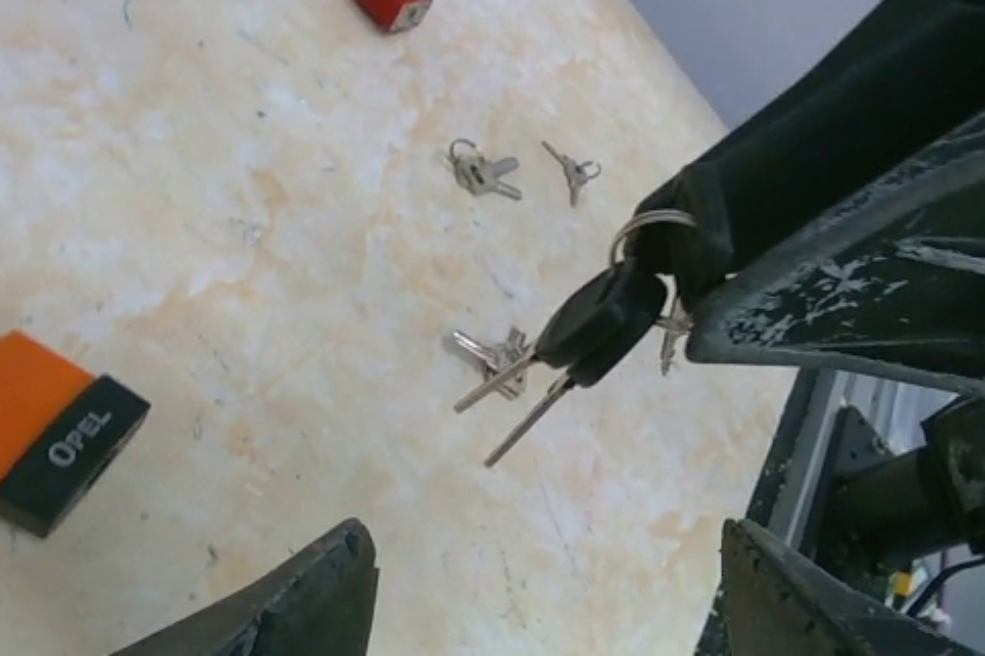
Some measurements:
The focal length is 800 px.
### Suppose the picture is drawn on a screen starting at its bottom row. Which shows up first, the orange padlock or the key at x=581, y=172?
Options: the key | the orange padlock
the orange padlock

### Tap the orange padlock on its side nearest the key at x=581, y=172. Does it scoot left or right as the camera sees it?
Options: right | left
left

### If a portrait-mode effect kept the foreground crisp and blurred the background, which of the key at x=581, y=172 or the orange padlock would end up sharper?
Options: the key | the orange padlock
the orange padlock

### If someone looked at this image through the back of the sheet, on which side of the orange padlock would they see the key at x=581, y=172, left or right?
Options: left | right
left

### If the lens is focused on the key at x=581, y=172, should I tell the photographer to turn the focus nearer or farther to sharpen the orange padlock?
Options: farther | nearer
nearer

